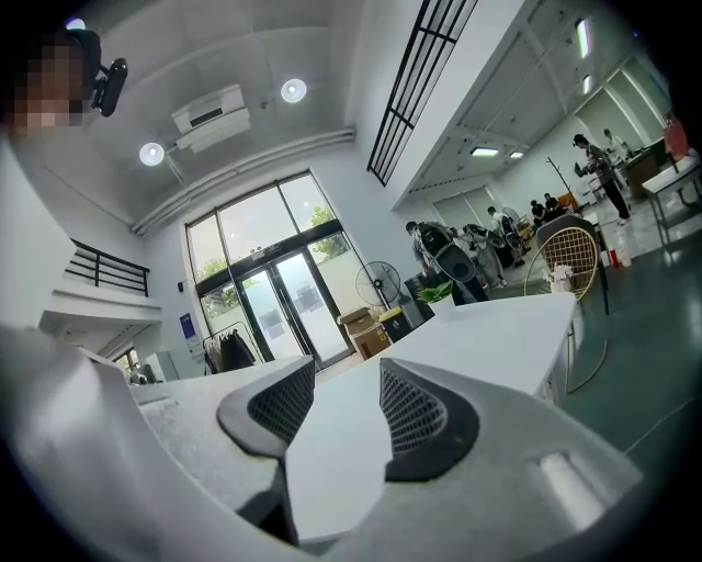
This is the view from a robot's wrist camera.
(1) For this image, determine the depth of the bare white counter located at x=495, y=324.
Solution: 0.37 m
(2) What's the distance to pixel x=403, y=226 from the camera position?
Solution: 3.39 m
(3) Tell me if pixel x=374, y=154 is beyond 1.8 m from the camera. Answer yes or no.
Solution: Yes
